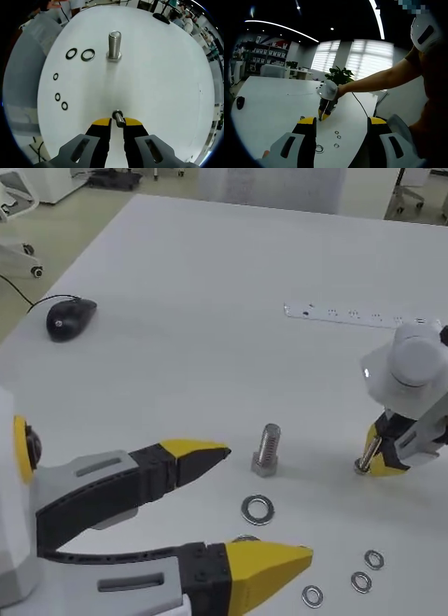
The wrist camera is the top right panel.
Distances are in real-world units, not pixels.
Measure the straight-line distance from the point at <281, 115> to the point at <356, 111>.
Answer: Somewhere around 53.4 centimeters.
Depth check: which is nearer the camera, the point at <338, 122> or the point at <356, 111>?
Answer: The point at <338, 122> is in front.
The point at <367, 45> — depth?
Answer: 238.8 centimeters from the camera.
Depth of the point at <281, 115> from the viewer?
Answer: Its depth is about 25.2 centimeters.
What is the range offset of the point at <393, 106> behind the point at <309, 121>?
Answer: About 167.0 centimeters.
